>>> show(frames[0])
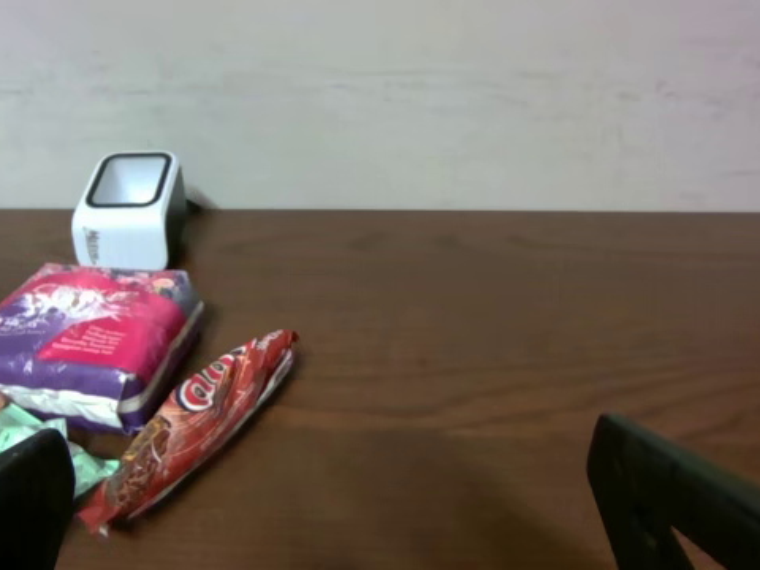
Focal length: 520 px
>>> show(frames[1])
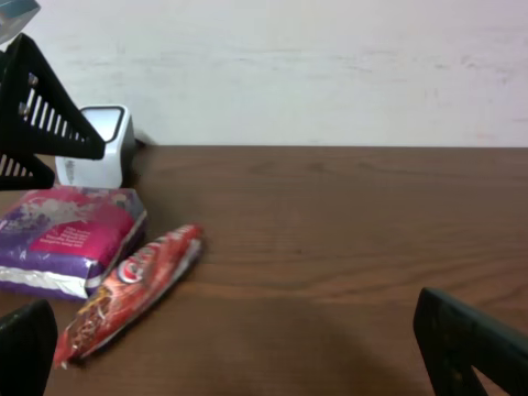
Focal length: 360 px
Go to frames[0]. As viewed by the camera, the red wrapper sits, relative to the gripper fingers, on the left.
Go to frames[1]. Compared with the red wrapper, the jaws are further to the right in the image.
